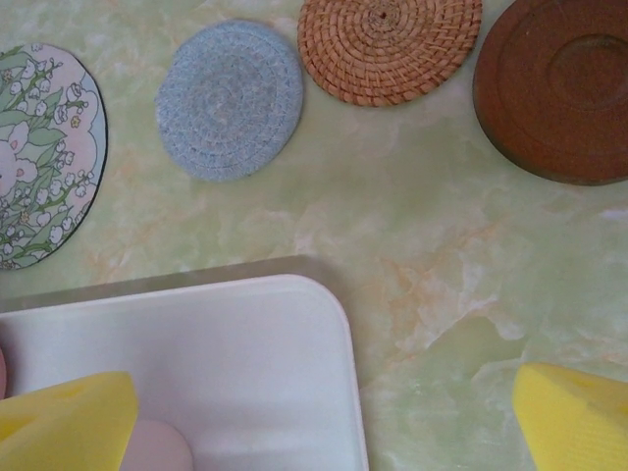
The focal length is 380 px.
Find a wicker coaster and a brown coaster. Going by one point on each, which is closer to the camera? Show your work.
Wicker coaster: at (390, 44), depth ≈ 22.2 cm
Brown coaster: at (559, 88), depth ≈ 19.2 cm
Compare the depths: 19.2 < 22.2
Closer: brown coaster
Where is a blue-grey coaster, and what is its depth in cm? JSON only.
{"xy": [231, 98], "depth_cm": 24.5}
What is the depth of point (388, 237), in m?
0.21
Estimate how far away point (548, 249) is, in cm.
19.2
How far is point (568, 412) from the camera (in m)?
0.07
